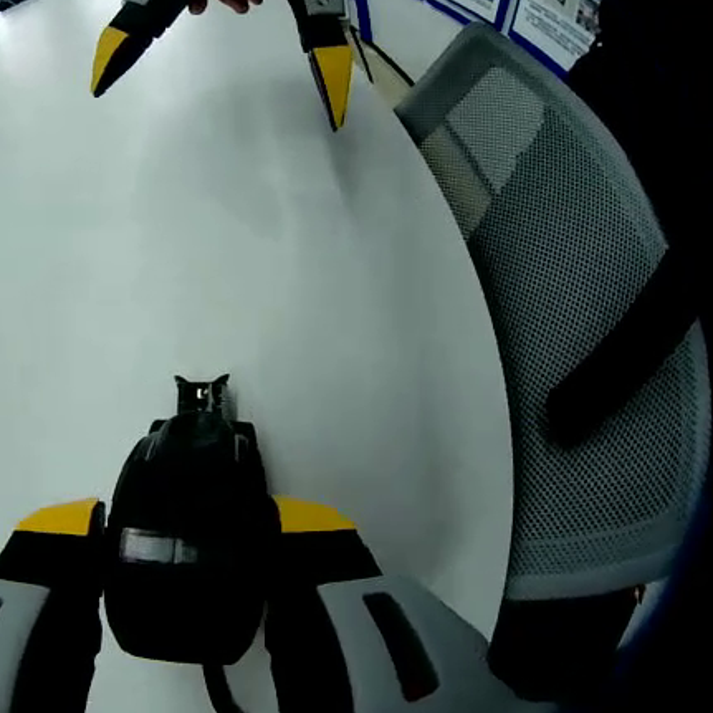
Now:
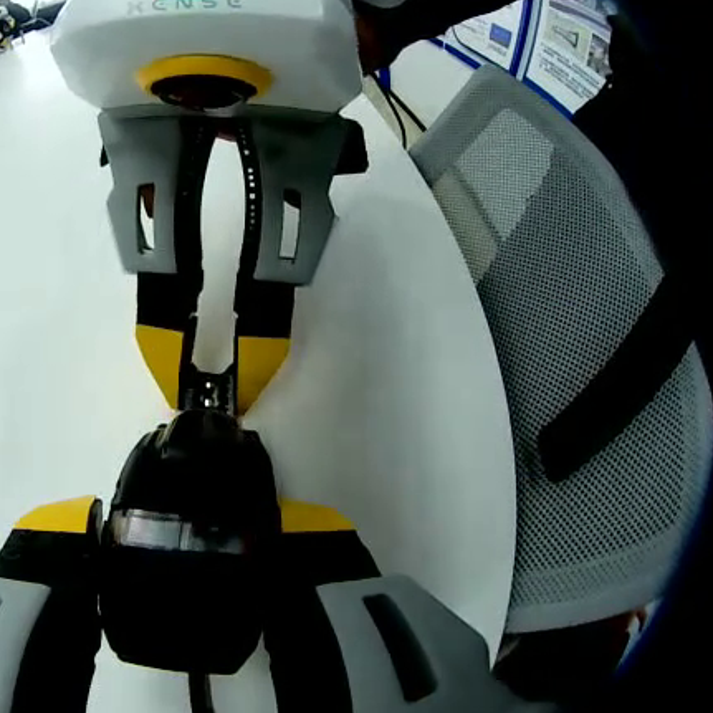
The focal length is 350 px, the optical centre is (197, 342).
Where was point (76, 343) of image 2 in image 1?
[66, 338]
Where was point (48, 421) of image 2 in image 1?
[46, 420]
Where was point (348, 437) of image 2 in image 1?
[342, 417]
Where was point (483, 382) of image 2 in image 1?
[479, 354]
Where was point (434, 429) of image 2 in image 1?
[429, 405]
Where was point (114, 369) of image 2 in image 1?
[106, 363]
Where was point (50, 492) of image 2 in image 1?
[55, 490]
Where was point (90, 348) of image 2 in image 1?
[79, 342]
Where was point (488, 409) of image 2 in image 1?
[485, 382]
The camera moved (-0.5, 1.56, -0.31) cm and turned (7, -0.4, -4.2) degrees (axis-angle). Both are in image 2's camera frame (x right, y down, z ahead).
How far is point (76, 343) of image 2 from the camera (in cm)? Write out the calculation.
In image 1: (66, 338)
Lens distortion: small
With the camera's turn undone = (66, 338) rotated by (-7, 0.4, 4.2) degrees = (67, 371)
Parallax in y = 371 − 343 = 28 px
Pixels from centre = 371 − 342 = 29 px
Depth = (focal length × move down − pixels from centre × move ahead) / parallax = (350 × 1.56 − 29 × (-0.31)) / 28 = (546 − (-8.99)) / 28 = 554.99 / 28 = 19.8 cm
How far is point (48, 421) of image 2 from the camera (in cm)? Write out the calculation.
In image 1: (46, 420)
Lens distortion: too large to triangulate
Depth by eye ≈ 17.5 cm
